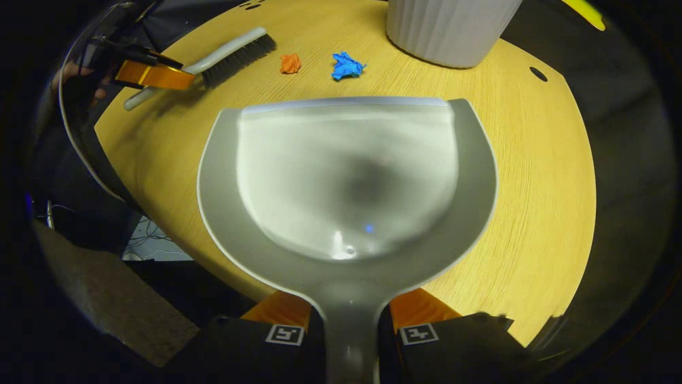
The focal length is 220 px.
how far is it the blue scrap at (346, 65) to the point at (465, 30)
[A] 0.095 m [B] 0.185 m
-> B
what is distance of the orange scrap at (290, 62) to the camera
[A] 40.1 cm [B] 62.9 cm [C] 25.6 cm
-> C
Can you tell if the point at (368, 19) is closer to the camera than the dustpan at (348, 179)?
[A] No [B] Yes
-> A
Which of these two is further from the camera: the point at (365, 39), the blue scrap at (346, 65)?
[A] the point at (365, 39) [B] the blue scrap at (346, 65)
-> A
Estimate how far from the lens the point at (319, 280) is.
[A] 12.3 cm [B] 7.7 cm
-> A
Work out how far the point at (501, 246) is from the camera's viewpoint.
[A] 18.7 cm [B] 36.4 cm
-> A
